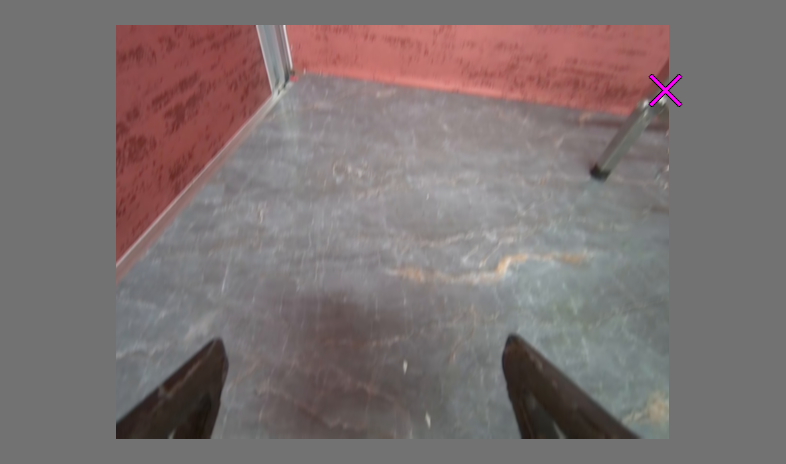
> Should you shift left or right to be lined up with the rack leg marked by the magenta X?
I'm going with right.
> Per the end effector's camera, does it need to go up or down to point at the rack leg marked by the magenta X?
Looks like up.
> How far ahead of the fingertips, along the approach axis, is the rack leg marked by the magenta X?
Looks like 7.3 in.
